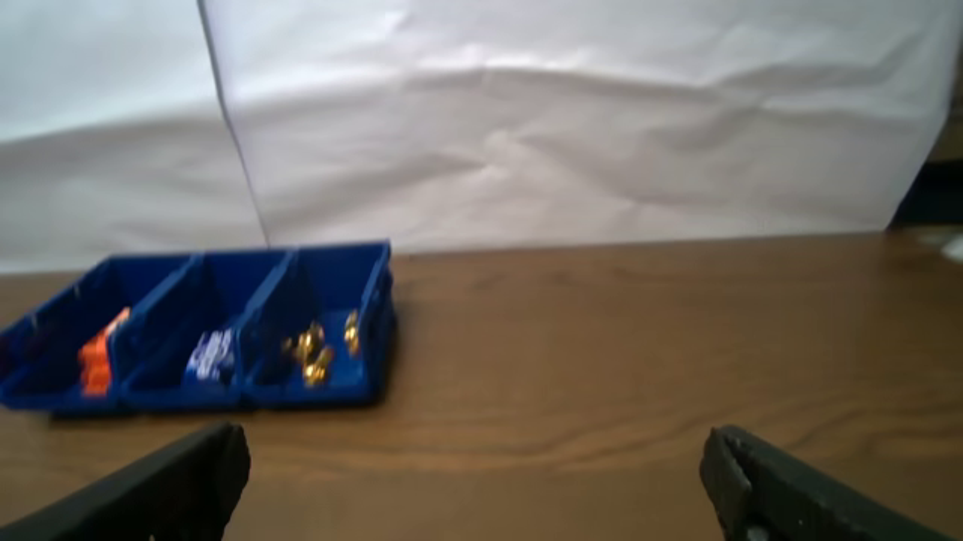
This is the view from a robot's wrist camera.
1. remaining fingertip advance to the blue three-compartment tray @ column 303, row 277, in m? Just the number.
0.36
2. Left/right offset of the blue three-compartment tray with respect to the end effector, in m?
0.18 to the left
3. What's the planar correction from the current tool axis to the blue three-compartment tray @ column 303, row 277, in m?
0.18 to the left; 0.16 down
